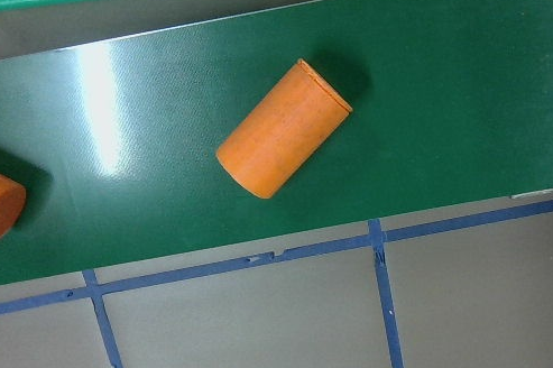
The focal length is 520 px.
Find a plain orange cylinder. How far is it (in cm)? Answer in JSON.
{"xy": [303, 109], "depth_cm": 32.1}
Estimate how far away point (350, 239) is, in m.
0.43
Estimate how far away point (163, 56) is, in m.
0.34
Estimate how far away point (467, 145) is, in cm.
35.1
